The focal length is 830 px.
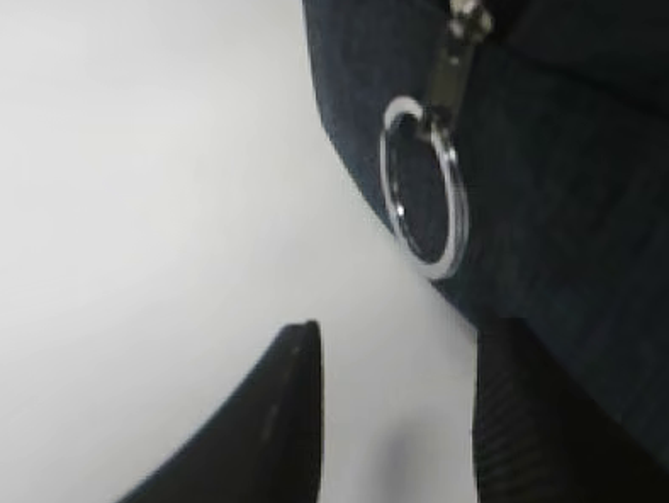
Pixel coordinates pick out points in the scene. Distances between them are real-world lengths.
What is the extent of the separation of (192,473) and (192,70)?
0.575ft

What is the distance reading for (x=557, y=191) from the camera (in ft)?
0.408

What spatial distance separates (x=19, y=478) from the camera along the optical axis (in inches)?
7.19

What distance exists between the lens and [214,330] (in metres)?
0.197

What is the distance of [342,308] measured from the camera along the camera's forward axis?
0.197 m

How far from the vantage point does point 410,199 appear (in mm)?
156

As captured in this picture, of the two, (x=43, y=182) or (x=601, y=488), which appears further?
(x=43, y=182)

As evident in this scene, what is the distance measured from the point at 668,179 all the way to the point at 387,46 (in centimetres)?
4.8

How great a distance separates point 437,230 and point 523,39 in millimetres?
52

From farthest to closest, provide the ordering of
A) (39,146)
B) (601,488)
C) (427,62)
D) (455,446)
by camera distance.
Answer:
(39,146) → (455,446) → (427,62) → (601,488)

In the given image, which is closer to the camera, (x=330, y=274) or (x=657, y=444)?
(x=657, y=444)

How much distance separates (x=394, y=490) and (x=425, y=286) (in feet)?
0.155

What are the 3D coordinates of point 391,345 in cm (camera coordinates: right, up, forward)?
(1.3, -2.1, 19.1)

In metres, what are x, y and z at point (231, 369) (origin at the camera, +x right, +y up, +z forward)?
(-0.023, -0.026, 0.191)

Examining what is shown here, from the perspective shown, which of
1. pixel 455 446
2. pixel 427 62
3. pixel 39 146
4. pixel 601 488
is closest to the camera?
pixel 601 488

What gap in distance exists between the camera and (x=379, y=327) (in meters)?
0.193

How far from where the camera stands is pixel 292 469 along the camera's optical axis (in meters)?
0.097

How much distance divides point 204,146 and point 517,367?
0.144 metres

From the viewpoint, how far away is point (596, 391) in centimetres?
14.8

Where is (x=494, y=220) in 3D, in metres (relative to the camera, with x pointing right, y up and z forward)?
(0.027, 0.005, 0.138)

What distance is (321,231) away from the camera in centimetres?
20.8

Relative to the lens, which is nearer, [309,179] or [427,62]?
[427,62]

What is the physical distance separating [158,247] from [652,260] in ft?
0.414
